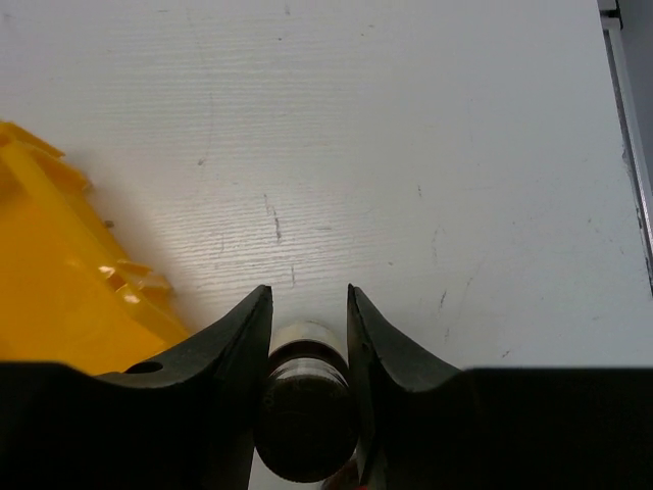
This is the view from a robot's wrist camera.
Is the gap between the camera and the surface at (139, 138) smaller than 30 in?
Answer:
Yes
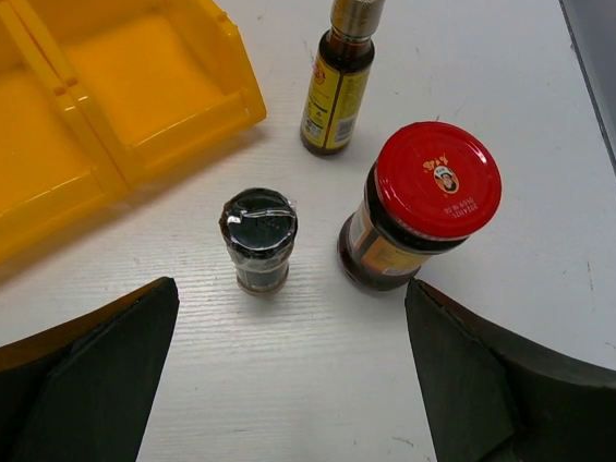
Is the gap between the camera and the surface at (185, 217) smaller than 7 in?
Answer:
No
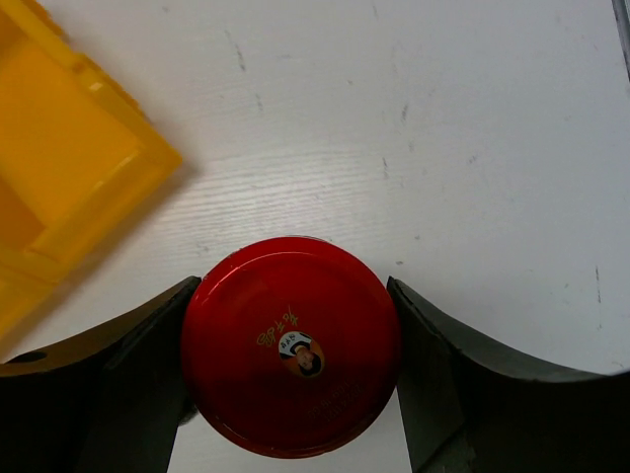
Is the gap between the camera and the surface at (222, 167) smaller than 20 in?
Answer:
Yes
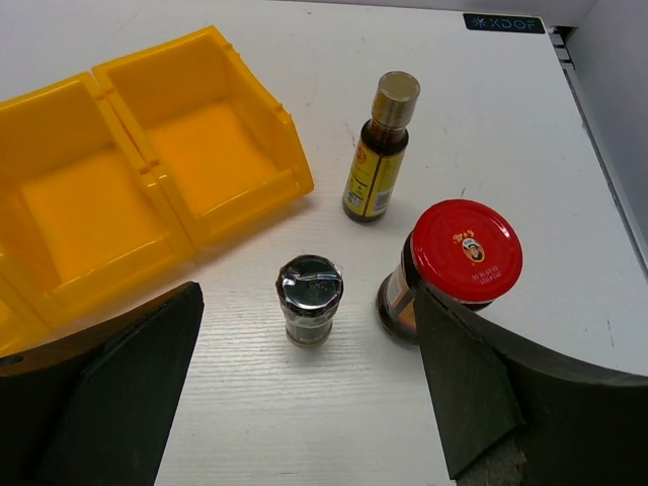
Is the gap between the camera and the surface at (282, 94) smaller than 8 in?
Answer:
No
